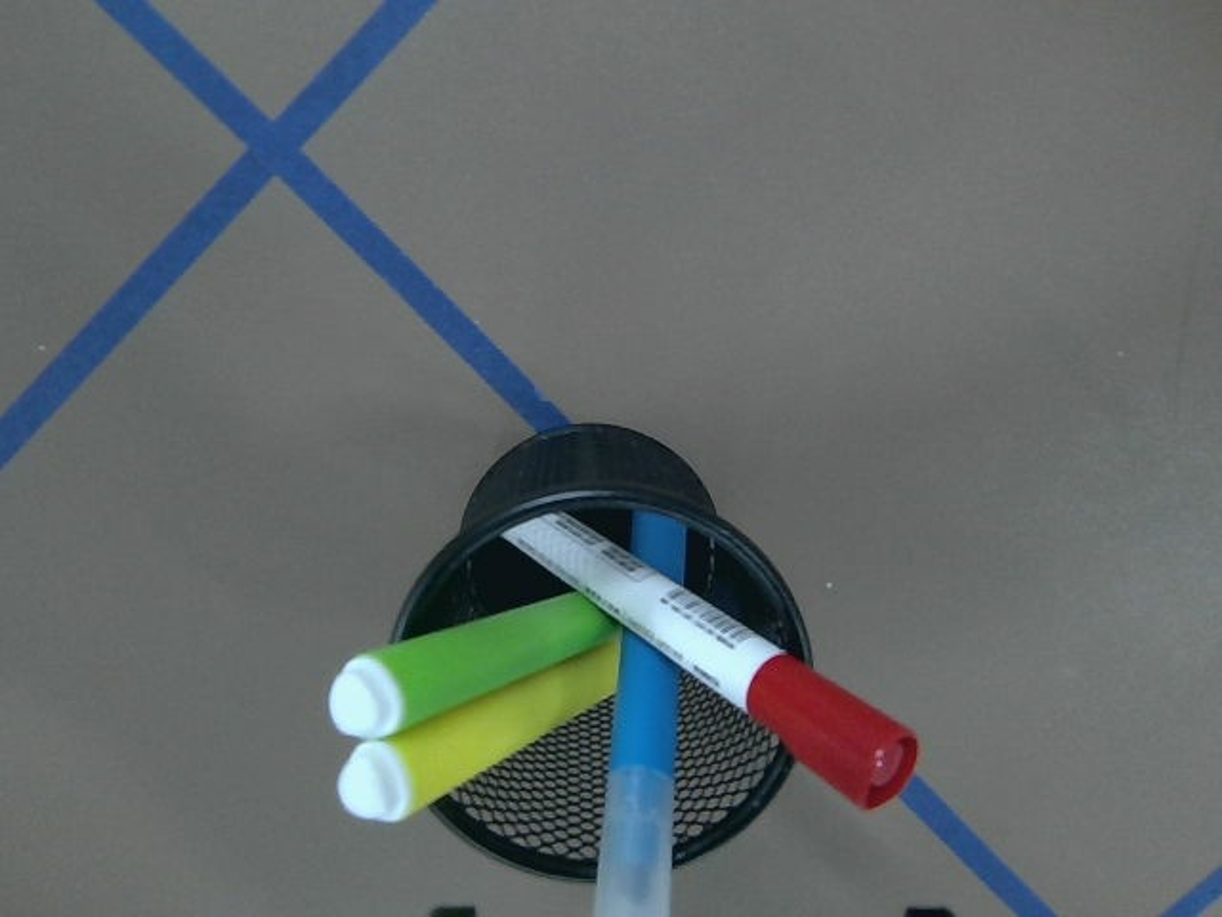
In this image, the depth of the red cap near (x=842, y=736) is roughly 15.7 cm.
The real-world width of the red cap near (x=842, y=736) is close to 1.5 cm.
